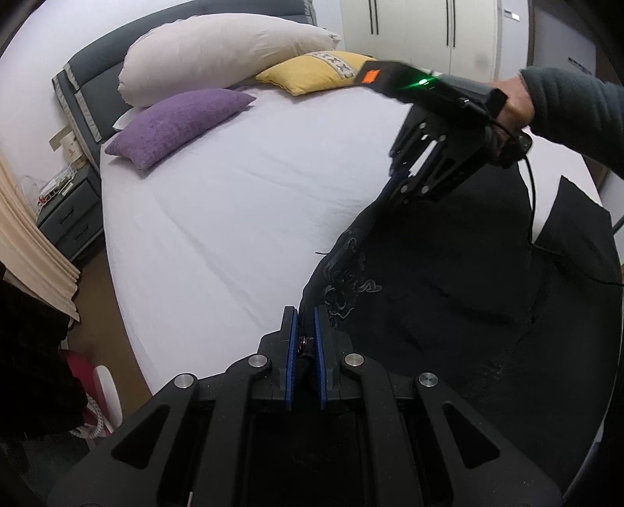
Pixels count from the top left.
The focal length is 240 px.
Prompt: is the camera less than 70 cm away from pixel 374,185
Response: yes

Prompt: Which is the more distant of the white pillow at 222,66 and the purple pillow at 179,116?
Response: the white pillow

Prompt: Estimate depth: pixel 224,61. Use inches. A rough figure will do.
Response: around 27 in

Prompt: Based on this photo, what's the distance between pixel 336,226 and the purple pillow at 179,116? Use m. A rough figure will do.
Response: around 0.58 m

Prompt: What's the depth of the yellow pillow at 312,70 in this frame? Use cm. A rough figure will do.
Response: around 71 cm

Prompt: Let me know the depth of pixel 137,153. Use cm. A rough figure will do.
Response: around 51 cm

